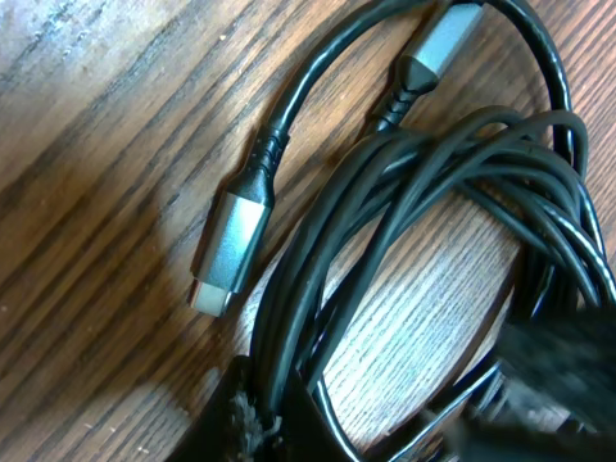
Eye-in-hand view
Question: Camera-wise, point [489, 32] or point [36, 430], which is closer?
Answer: The nearer one is point [36, 430].

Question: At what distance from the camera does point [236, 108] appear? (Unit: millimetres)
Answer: It's about 89 mm away.

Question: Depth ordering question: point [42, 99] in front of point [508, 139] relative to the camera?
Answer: Yes

